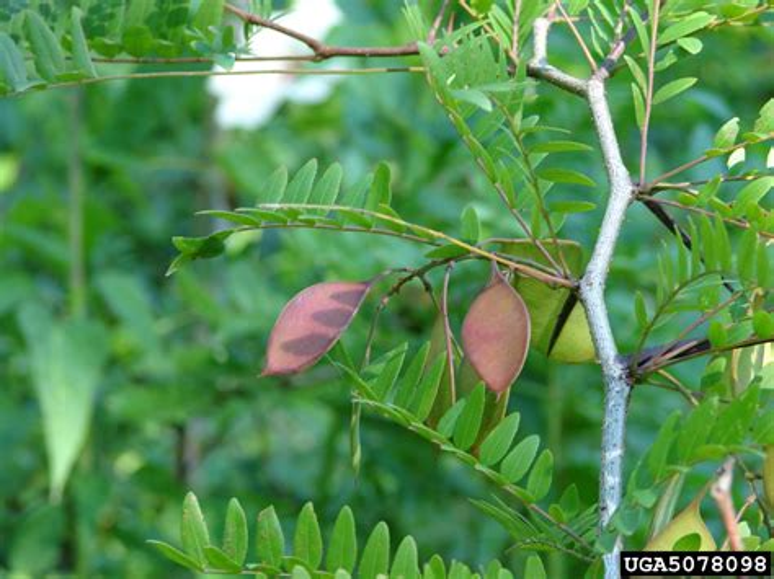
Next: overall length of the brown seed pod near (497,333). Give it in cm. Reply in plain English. My estimate is 3.7 centimetres.
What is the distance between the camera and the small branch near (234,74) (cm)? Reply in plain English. Looks like 71.7 centimetres.
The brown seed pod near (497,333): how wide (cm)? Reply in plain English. Somewhere near 2.0 centimetres.
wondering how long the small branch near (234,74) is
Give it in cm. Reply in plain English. Best guess, 14.1 centimetres.
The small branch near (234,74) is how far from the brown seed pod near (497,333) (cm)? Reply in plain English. Roughly 13.9 centimetres in a straight line.
